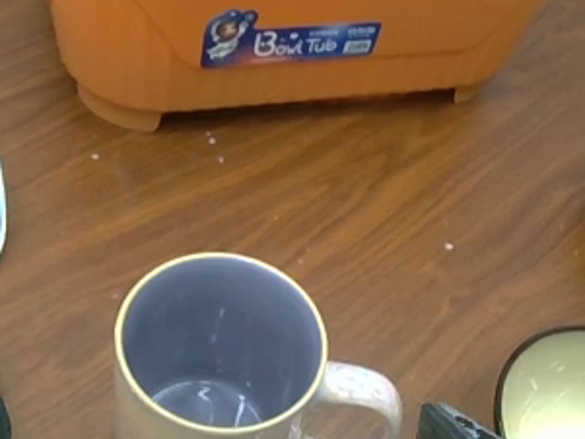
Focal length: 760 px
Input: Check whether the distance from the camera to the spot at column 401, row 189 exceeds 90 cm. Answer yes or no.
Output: No.
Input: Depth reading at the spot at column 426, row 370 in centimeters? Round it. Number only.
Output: 45
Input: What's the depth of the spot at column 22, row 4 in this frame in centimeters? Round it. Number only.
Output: 60
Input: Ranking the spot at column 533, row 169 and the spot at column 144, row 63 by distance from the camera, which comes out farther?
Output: spot at column 533, row 169
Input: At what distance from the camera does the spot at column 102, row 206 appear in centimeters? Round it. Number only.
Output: 48
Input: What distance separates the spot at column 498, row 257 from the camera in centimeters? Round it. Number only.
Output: 52
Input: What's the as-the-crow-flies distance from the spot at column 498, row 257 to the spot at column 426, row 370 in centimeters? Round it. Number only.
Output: 11
